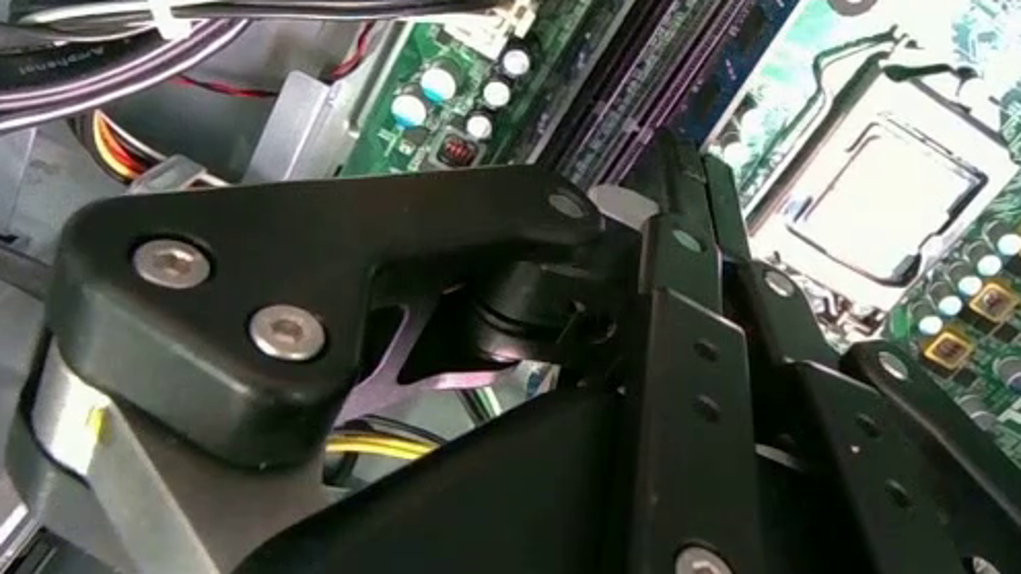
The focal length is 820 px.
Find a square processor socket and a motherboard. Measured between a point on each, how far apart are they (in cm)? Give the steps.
Square processor socket: pixel (894, 177), depth ≈ 19.9 cm
Motherboard: pixel (976, 79), depth ≈ 18.9 cm
Gap across the image ≈ 2.7 cm
Depth gap = 19.9 - 18.9 = 1.0 cm
Distance = sqrt(gap across the image^2 + depth gap^2) = sqrt(2.7^2 + 1.0^2) = 2.9 cm
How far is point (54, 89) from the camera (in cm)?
13.1
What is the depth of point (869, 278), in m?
0.213
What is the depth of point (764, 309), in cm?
11.6
